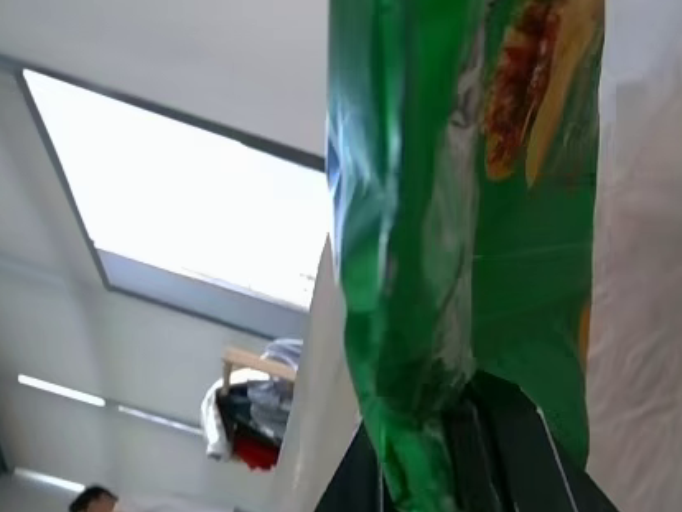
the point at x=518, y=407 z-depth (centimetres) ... 7.5
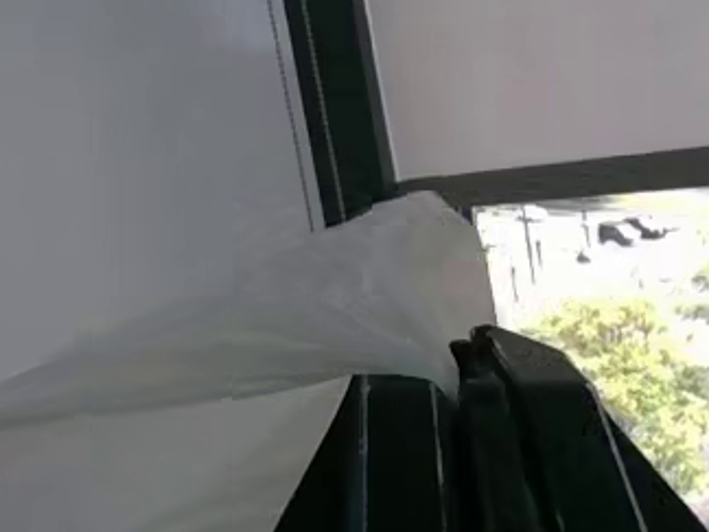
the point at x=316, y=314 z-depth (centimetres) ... 10.3
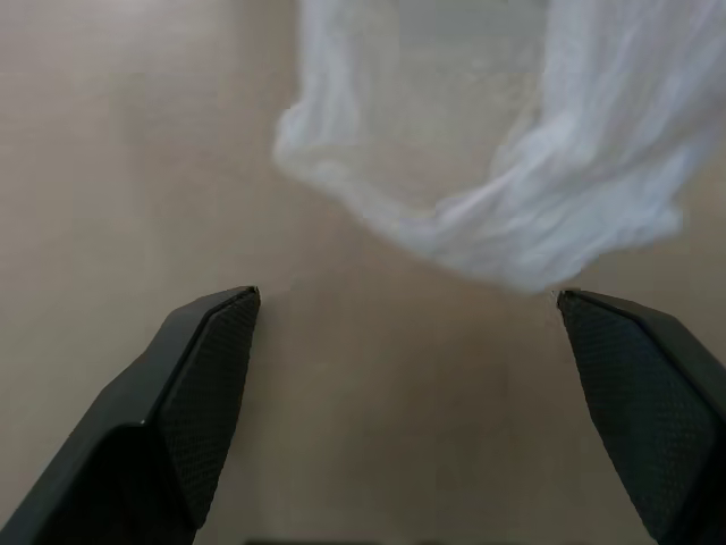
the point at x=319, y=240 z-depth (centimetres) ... 10.8
